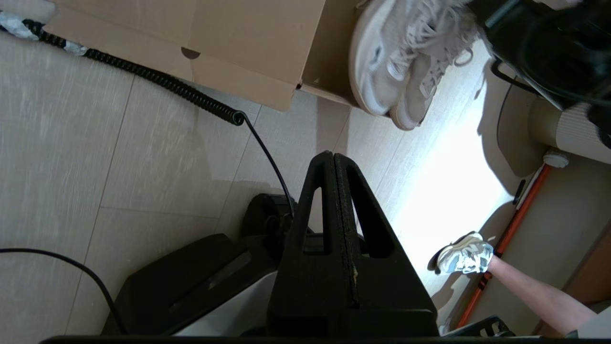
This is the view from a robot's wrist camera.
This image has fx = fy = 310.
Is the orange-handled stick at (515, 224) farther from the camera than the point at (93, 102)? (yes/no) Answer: Yes.
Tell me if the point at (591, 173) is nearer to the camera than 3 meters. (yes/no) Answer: Yes.
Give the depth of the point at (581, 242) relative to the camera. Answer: 1.299 meters.
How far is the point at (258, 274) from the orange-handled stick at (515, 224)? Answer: 1.526 meters.
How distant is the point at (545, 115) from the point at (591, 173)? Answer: 0.421 meters.
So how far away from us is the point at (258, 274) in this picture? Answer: 0.393 meters.
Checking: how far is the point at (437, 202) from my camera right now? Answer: 1.058 meters.
